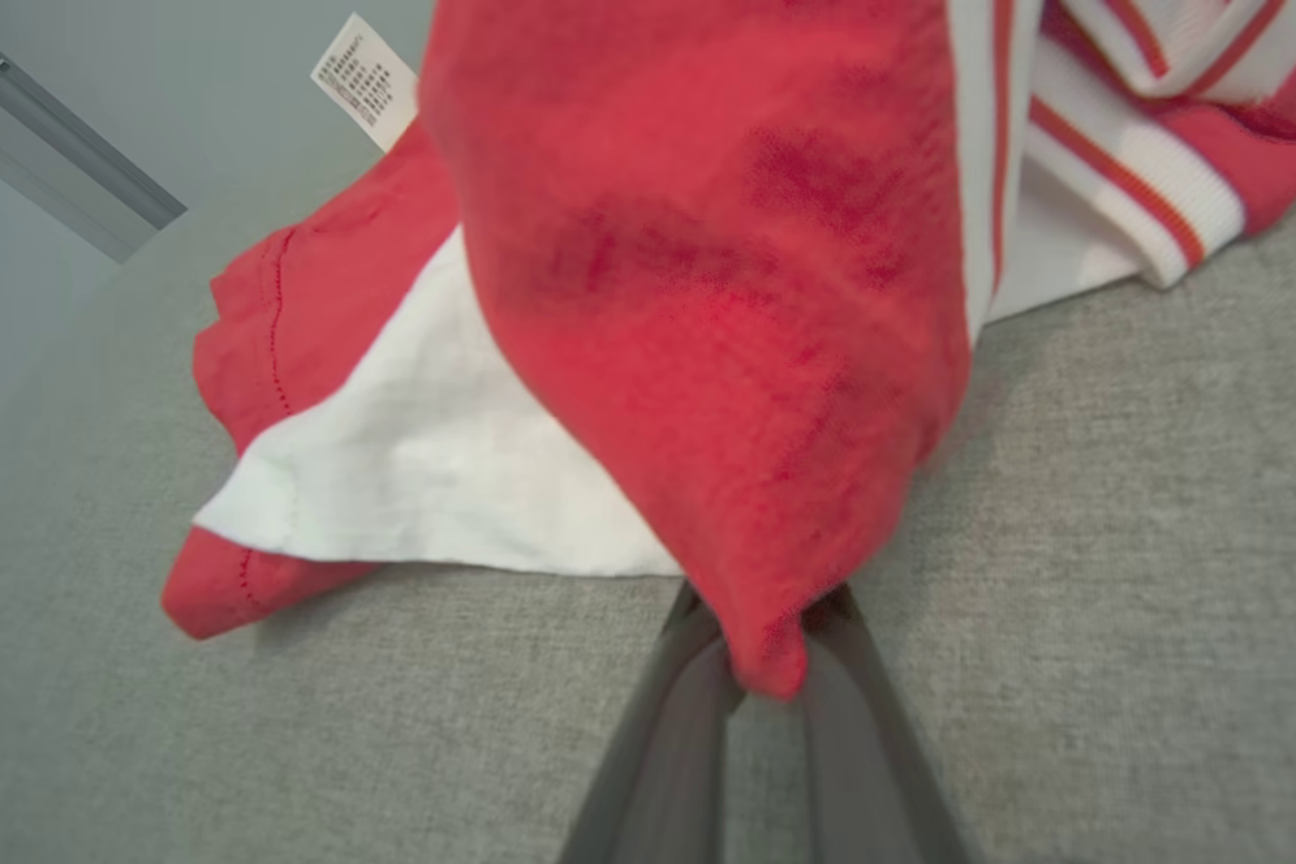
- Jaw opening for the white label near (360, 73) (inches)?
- 1.3 in, roughly.
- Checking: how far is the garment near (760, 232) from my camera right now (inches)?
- The garment near (760, 232) sits about 2.5 in away.
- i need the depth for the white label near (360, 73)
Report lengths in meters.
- 0.192 m.
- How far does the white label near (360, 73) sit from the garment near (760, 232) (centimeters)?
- It comes to 20.1 cm.
